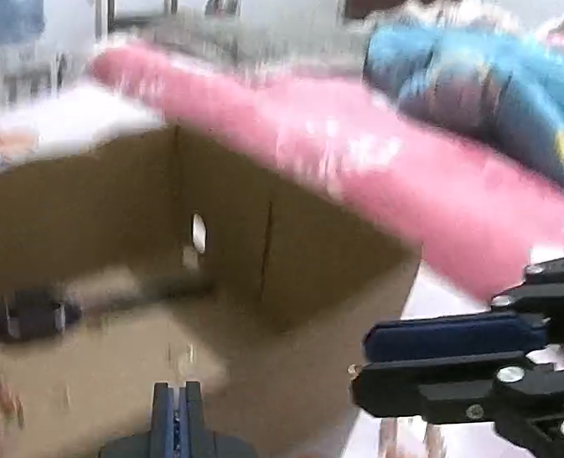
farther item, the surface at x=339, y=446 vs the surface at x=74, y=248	The surface at x=74, y=248.
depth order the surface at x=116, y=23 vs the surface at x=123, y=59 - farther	The surface at x=116, y=23.
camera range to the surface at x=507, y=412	13.1 cm.
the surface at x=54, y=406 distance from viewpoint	27.0 cm.
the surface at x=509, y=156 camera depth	70.1 cm.
